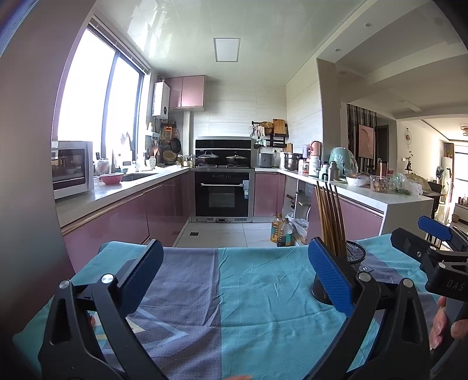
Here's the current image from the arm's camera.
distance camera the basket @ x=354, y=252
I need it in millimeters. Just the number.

268

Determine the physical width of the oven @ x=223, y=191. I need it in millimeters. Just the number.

815

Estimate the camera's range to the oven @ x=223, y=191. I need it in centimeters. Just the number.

248.3

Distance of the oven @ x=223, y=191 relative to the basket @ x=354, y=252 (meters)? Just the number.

2.250

